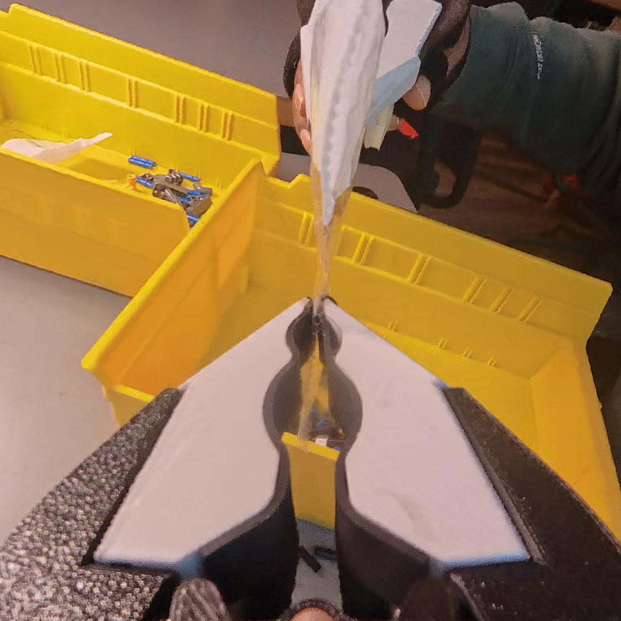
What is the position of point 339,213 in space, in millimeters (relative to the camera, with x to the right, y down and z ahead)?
(8, -26, 128)

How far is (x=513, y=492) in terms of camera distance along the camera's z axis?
71mm

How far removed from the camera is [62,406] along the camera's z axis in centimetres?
27.5

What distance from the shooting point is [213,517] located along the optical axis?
0.067 m

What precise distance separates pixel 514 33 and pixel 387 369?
1.088 feet

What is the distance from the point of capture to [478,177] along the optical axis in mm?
2460

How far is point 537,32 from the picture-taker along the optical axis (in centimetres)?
34.2

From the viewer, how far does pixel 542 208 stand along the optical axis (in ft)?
7.818

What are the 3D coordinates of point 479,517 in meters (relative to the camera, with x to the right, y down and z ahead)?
(0.026, 0.033, 0.067)

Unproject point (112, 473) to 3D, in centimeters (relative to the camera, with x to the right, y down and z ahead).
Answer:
(-3.4, 2.9, 7.6)

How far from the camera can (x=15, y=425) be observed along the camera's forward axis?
261 millimetres

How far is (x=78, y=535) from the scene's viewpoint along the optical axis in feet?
0.213

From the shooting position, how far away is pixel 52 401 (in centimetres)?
27.7
